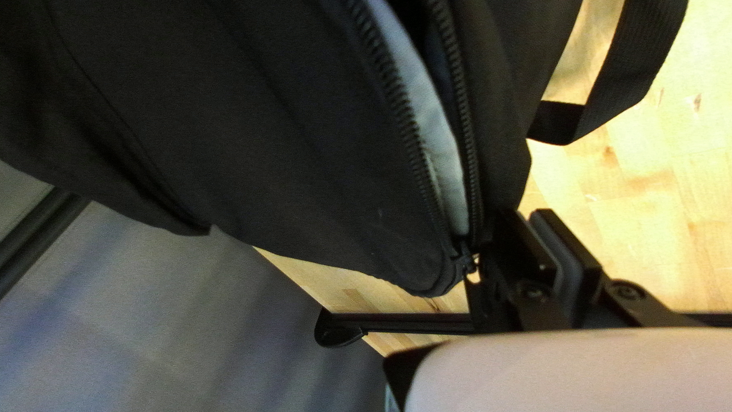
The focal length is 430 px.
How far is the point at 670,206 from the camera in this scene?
312 mm

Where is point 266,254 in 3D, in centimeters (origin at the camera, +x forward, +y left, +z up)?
(58.2, 13.4, -6.5)

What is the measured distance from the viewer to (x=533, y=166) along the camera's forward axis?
32.3 centimetres

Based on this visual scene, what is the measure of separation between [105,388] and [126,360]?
40mm

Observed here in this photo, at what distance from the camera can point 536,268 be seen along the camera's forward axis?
12.4 cm

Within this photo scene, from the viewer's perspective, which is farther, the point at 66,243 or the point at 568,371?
the point at 66,243

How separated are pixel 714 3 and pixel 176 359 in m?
0.693

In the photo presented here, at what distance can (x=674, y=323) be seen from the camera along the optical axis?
0.337ft

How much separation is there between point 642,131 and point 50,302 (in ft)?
2.118

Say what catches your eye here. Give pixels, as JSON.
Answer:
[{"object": "backpack", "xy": [238, 127]}, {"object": "partly open zipper", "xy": [414, 135]}]

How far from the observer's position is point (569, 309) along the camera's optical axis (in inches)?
4.71

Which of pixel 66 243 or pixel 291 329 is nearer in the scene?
pixel 66 243

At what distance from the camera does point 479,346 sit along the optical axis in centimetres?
7.9

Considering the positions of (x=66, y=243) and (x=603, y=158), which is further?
(x=66, y=243)

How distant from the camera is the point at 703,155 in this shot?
0.274m

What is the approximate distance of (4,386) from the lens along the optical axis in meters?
0.488

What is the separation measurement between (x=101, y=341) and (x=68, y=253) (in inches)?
4.87

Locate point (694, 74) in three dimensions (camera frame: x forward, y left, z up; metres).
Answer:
(0.239, -0.178, 0.071)
